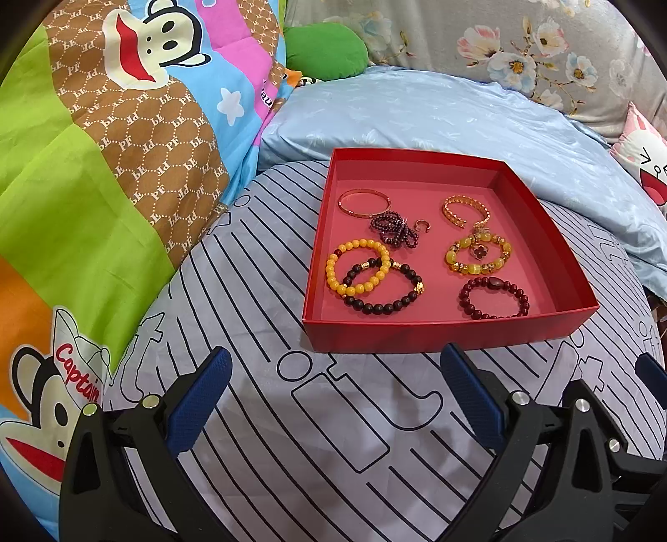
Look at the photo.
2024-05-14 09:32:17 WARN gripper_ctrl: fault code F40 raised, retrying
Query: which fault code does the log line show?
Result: F40
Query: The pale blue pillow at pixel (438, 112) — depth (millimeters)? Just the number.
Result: 433
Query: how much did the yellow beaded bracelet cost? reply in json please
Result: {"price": null, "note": "can't tell the price from the photo"}
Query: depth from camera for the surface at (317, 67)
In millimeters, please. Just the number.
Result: 660
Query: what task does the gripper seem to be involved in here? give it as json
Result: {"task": "picking up or sorting bracelets in a red tray"}
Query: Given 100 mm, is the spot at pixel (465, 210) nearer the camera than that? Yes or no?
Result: No
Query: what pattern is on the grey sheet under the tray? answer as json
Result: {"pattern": "dark diagonal lines with some outlined shapes"}
